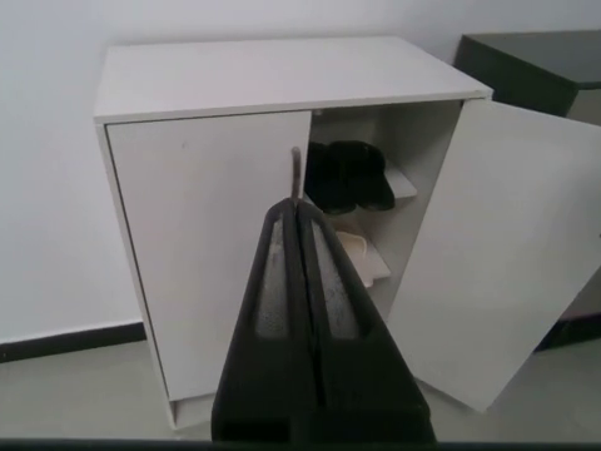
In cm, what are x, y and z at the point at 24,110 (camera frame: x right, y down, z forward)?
(-43.5, -18.1, 61.3)

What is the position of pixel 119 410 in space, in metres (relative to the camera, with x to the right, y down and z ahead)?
(-0.405, 0.414, 0.884)

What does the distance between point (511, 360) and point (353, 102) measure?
1.732ft

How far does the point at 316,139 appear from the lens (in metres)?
0.795

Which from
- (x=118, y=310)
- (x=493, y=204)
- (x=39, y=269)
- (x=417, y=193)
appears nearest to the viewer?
(x=493, y=204)

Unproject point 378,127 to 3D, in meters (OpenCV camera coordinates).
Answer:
(0.148, -0.188, 0.812)

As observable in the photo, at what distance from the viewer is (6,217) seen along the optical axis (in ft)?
2.334

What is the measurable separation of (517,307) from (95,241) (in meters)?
0.765

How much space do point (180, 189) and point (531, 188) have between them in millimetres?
451

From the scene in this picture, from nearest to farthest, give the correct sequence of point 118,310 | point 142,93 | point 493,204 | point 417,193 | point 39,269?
point 142,93, point 493,204, point 417,193, point 39,269, point 118,310

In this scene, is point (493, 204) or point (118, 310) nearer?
point (493, 204)

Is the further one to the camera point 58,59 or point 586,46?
point 586,46

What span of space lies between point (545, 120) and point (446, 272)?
0.274 meters

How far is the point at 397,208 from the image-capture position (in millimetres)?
766

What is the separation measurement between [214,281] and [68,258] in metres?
0.410

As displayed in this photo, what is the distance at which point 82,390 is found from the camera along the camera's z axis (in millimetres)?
904

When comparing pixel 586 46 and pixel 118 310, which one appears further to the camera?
pixel 118 310

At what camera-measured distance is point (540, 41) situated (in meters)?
0.742

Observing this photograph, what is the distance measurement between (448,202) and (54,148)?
25.18 inches

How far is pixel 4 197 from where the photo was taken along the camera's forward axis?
0.687 metres

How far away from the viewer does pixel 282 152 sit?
0.493 m

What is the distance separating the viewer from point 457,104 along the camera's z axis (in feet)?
1.873

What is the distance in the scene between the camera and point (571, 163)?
53.1cm
